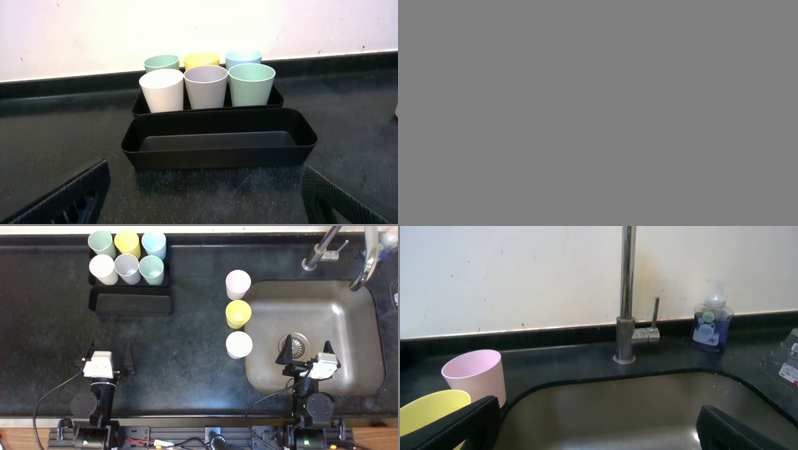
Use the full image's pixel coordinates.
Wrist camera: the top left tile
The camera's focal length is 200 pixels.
the empty black tray located at (217, 140) real-world length: 27 cm.
viewer distance to the empty black tray located at (217, 140): 33 cm.
